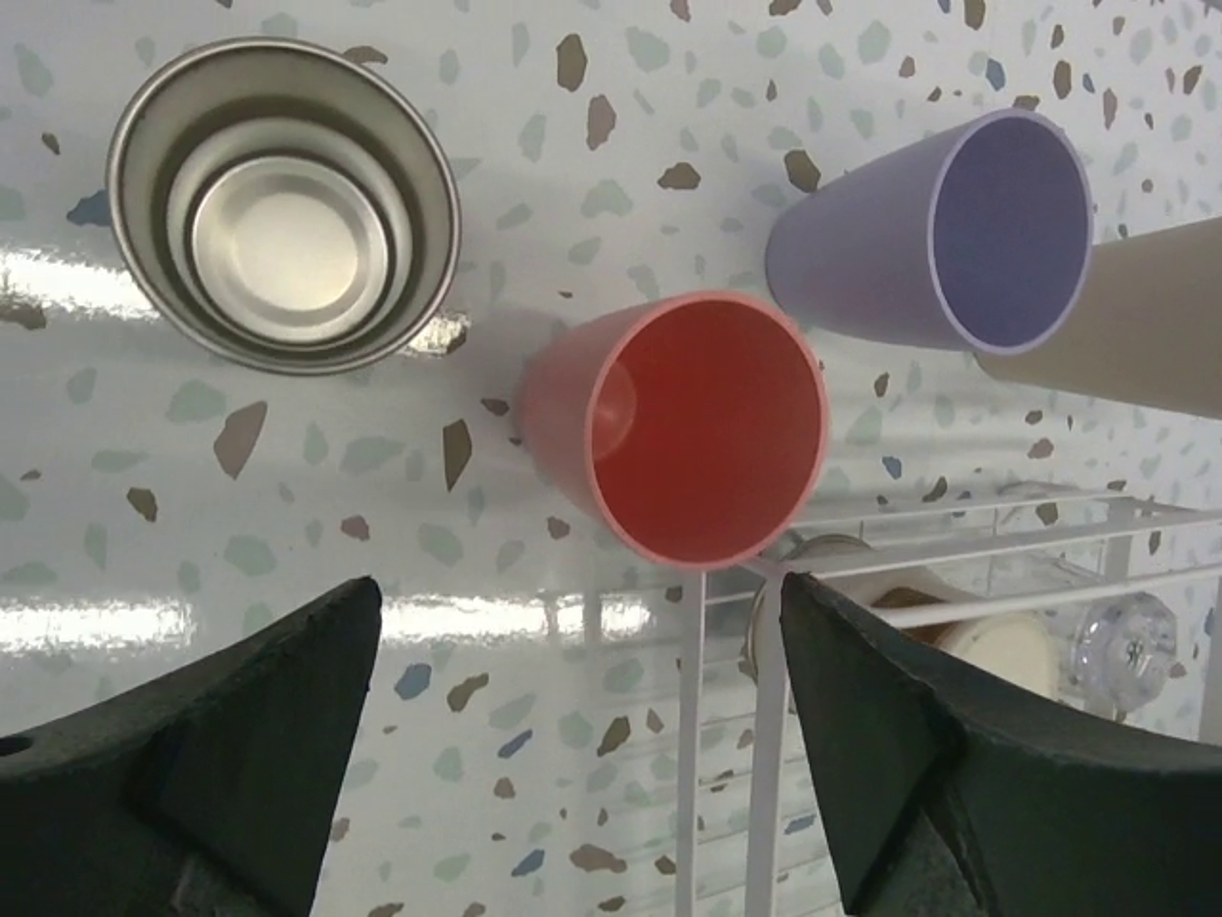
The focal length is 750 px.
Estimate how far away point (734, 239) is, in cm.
31.9
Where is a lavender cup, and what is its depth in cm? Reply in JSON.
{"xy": [951, 243], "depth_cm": 29.5}
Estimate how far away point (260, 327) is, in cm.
24.9
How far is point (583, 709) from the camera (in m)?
0.322
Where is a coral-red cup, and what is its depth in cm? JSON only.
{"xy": [676, 419], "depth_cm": 28.1}
